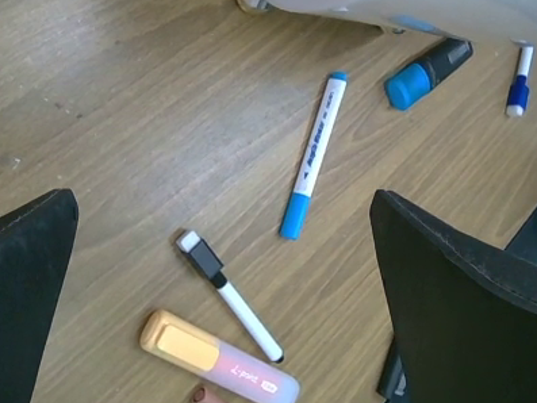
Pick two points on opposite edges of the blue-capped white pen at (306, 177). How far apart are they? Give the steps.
Actual span ≈ 12.2 cm
Endpoints: (288, 237), (340, 71)
Apparent span = sqrt((340 - 288)^2 + (237 - 71)^2) = 174 px
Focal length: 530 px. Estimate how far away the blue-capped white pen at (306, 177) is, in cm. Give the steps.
Depth = focal length * actual span / apparent span = 530 * 12.2 / 174 = 37.2 cm
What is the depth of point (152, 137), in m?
0.31
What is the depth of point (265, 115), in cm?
35.3
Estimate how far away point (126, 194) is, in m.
0.30
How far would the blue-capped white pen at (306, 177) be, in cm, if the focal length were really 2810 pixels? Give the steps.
Depth = focal length * actual span / apparent span = 2810 * 12.2 / 174 = 197.0 cm
